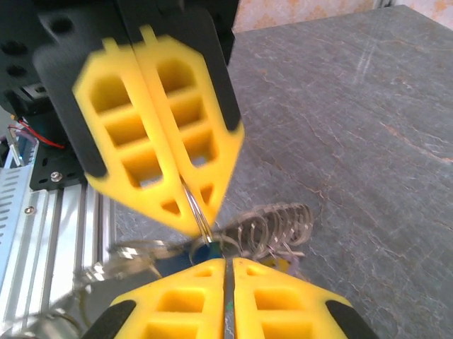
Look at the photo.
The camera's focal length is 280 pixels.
**Let me know the depth of the blue tag at pixel x=205, y=251.**
About 9.5 centimetres.

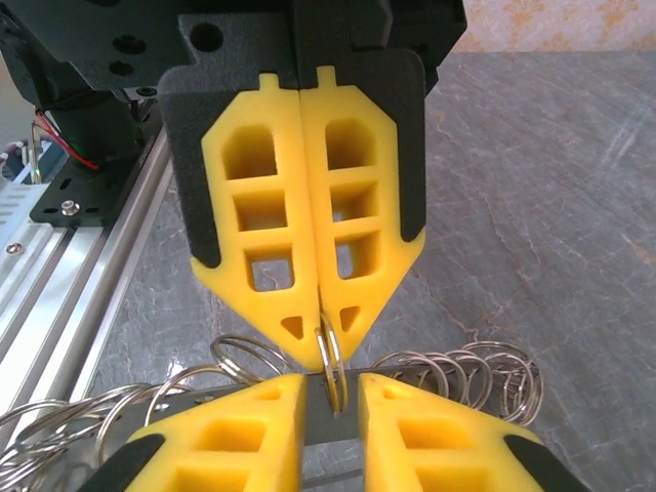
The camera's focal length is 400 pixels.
**Let me know the depth of the aluminium base rail at pixel x=62, y=267.**
About 30.7 centimetres.

